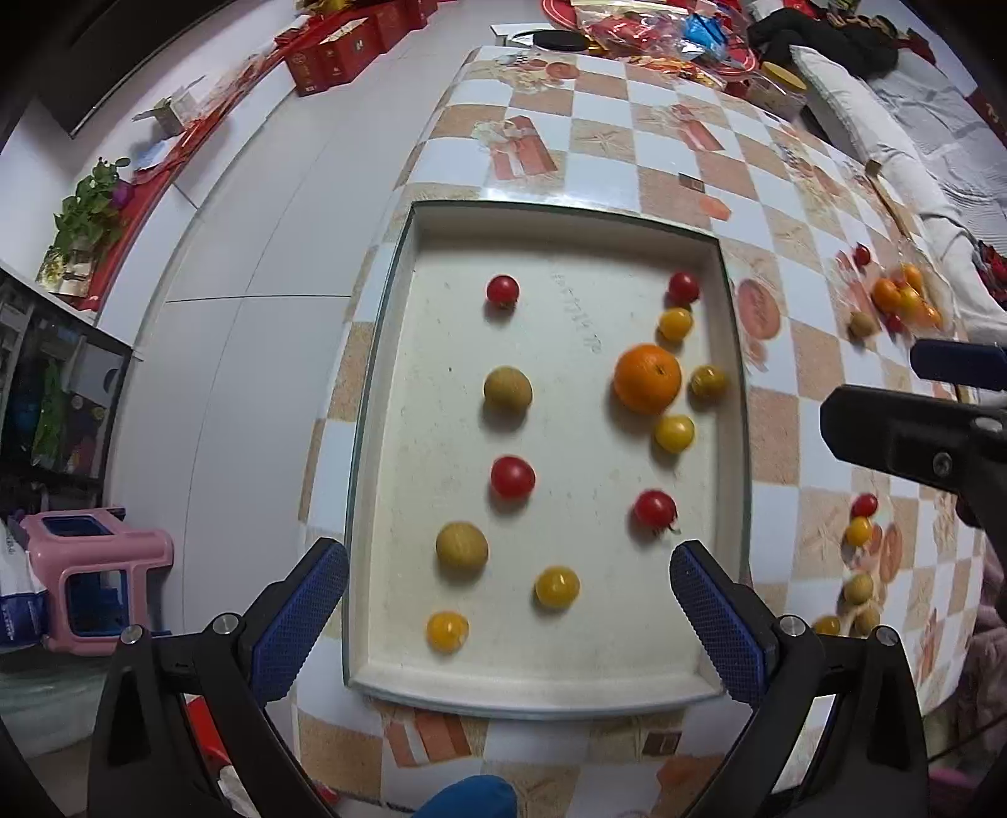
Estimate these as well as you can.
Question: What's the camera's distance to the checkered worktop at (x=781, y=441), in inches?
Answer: 8.7 inches

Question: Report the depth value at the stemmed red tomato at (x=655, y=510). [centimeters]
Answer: 19.1 centimeters

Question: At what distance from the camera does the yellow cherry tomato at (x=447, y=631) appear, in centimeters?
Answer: 17.9 centimeters

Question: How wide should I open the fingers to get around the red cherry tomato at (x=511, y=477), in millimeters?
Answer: 22 millimeters

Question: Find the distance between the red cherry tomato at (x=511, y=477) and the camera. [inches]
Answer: 7.7 inches

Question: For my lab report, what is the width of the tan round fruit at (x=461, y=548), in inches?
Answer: 1.0 inches

